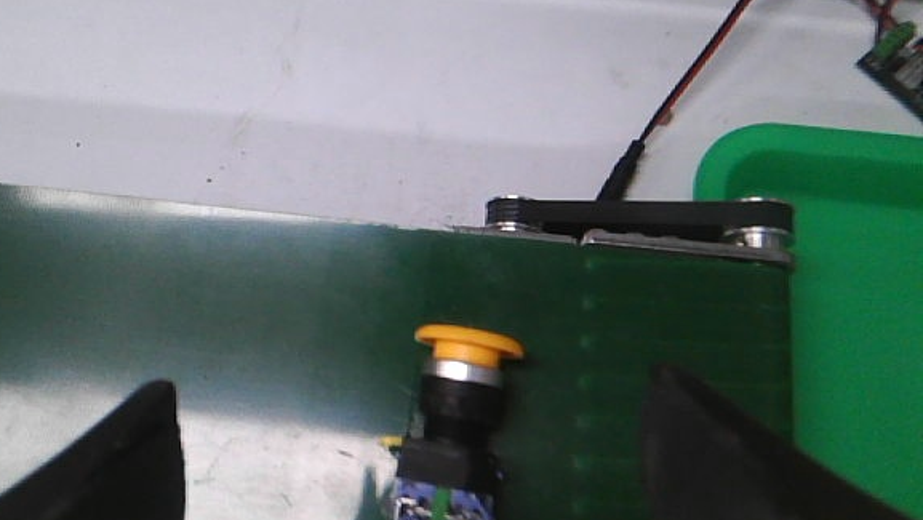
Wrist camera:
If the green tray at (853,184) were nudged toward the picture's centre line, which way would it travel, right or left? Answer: left
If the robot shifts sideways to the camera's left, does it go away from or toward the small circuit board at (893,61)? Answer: away from
